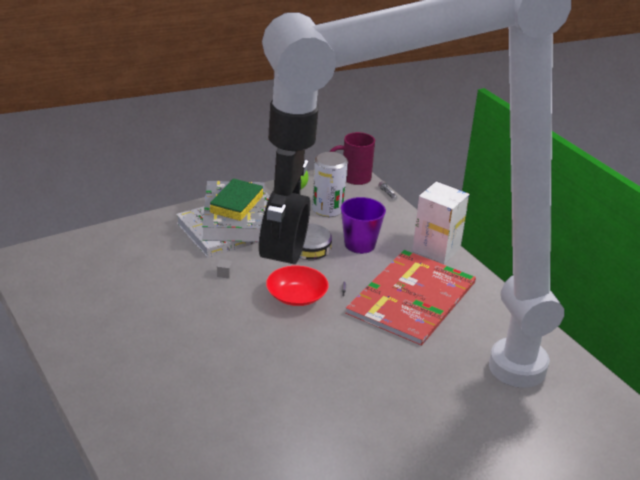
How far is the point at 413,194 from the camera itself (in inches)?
150.51

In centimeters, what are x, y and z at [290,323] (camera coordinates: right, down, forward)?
(-5.2, 14.7, 172.6)

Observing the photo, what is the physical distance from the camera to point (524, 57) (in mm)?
1286

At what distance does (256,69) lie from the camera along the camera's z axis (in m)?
4.560

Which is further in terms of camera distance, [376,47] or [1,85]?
[1,85]

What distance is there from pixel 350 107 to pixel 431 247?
8.525 feet

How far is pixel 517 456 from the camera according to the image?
1490 mm

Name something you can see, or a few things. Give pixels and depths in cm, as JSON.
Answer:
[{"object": "sponge", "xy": [236, 199], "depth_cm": 190.7}]

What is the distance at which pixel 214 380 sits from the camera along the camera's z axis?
159.4cm

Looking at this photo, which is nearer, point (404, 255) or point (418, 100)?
point (404, 255)

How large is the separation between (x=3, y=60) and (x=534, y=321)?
3.146m

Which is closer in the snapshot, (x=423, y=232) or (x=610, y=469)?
(x=610, y=469)

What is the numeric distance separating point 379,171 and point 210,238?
214.0 cm

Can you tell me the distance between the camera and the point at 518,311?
5.071 feet

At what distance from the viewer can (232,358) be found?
5.382 ft

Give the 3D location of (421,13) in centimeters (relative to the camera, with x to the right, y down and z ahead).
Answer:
(12.6, -28.0, 120.9)

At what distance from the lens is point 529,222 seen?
56.87 inches

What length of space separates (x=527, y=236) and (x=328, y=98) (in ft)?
10.190
